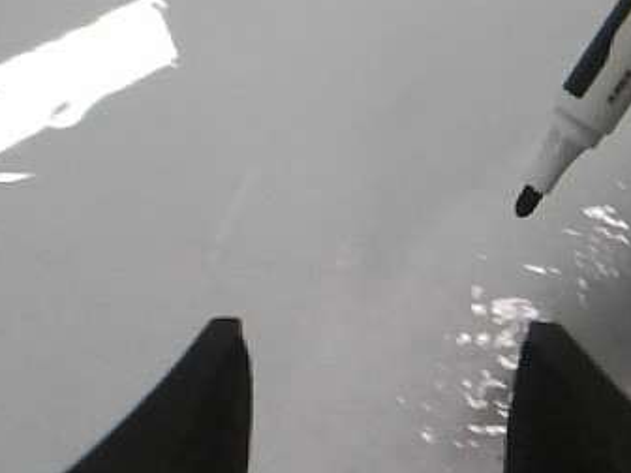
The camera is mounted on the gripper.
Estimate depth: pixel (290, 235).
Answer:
10.2 in
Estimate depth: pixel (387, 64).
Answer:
11.6 in
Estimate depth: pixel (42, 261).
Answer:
9.2 in
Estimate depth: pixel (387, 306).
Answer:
10.3 in
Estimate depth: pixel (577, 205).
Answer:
11.7 in
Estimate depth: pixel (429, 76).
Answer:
11.7 in
